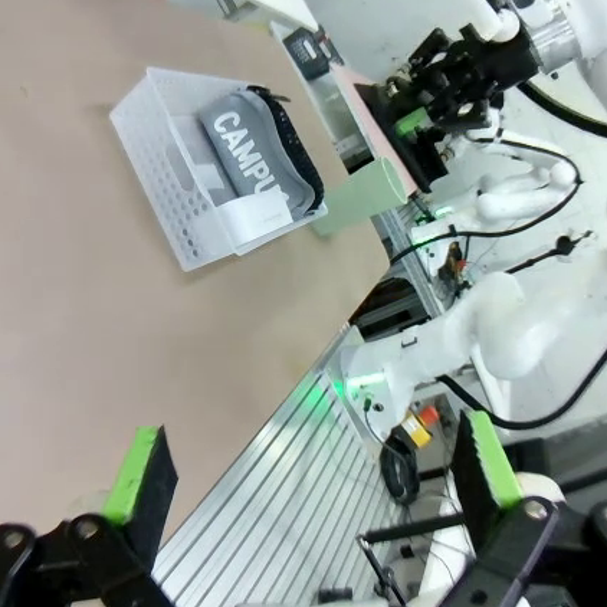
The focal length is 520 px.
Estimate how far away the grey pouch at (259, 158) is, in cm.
68.9
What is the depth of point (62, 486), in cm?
33.1
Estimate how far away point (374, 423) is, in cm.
102.2
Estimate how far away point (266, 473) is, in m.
0.740
